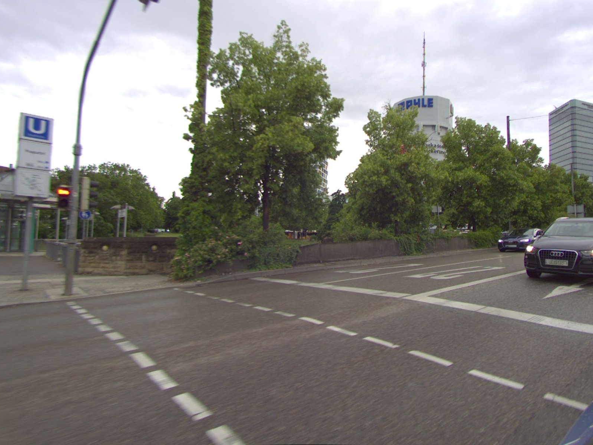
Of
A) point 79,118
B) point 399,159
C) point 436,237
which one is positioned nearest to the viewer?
point 79,118

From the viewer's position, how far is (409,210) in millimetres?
19333

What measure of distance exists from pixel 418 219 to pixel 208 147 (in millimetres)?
14991

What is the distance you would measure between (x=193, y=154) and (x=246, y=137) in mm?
2062

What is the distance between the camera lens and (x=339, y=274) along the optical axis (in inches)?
470

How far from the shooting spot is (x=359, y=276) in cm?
1087

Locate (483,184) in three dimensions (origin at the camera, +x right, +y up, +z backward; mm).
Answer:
(12919, 2505, -24887)

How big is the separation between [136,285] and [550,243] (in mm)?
11390

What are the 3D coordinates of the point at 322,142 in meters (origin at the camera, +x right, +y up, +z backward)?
(0.97, 2.88, -13.67)

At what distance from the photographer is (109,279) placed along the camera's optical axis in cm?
1342

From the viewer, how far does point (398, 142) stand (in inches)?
782

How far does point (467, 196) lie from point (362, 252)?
13.1 meters

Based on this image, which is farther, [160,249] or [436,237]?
[436,237]

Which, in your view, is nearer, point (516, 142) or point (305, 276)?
point (305, 276)

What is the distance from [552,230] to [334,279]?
6.29m

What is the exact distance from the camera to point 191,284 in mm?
10924

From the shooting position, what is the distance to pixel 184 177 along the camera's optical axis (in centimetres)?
1334

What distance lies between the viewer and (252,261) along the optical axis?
43.2ft

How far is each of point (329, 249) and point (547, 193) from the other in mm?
26206

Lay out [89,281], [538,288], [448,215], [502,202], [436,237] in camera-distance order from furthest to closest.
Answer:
[502,202], [448,215], [436,237], [89,281], [538,288]

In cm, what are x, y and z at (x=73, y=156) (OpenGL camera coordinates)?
(-584, 166, -984)

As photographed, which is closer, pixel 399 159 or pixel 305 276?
pixel 305 276

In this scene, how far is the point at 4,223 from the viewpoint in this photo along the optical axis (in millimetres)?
26240
